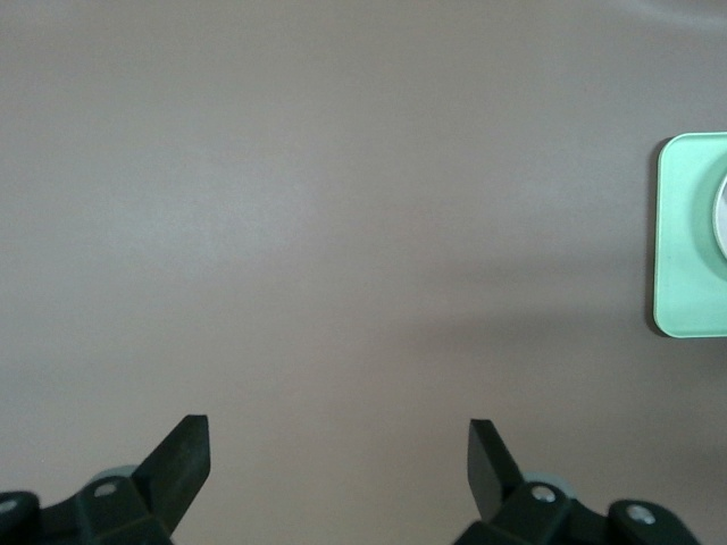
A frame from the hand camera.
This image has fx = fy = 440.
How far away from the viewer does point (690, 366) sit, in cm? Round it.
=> ~59 centimetres
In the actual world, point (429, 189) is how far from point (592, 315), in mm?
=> ~274 millimetres
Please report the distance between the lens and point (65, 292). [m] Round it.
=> ~0.58 metres
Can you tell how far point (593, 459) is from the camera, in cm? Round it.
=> ~60 centimetres
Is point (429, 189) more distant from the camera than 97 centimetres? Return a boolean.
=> false
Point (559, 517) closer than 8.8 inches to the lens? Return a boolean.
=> true
